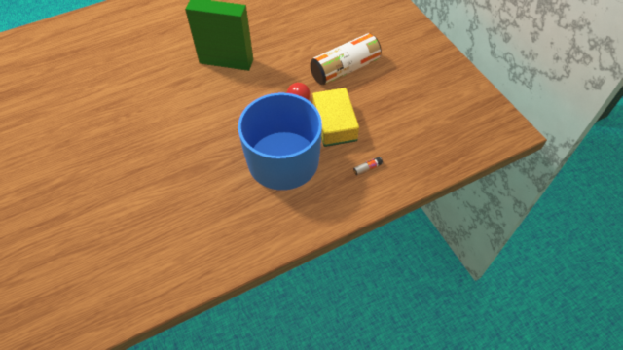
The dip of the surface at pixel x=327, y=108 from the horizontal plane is 0 deg.
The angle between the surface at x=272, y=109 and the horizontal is 88 deg.
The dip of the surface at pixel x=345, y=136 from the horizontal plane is 90 deg.
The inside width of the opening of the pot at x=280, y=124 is 0.12 meters.
